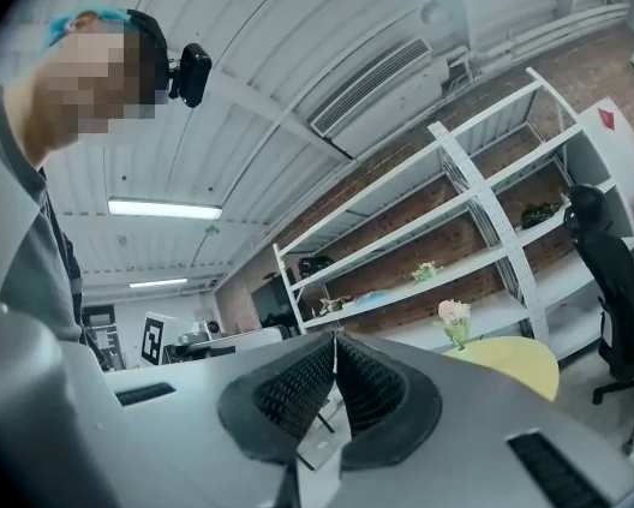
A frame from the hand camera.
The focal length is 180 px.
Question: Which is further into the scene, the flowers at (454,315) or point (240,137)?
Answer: Point (240,137).

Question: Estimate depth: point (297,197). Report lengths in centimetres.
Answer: About 294.2 centimetres.

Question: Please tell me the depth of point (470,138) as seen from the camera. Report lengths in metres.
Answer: About 0.972 metres.

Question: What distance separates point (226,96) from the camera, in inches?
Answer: About 40.3 inches.

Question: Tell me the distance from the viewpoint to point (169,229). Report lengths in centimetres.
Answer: About 250.3 centimetres.

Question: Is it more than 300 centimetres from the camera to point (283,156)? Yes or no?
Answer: No.

